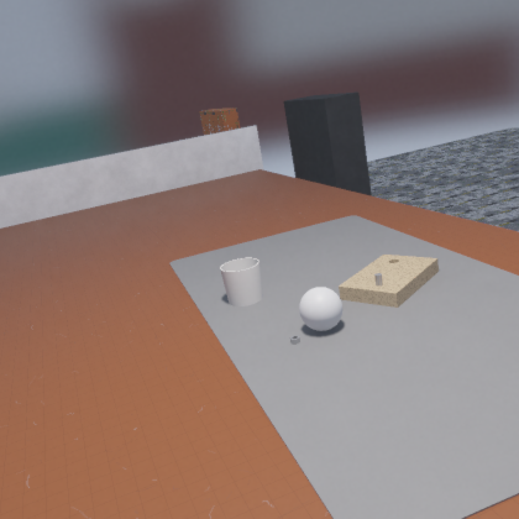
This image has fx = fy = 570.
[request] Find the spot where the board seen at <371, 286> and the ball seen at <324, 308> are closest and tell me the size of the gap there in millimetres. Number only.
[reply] 50
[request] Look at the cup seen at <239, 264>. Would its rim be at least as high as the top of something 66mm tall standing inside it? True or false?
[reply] false
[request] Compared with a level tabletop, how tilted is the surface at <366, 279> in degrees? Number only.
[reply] 0
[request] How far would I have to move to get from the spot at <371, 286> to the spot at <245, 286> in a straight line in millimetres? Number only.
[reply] 157
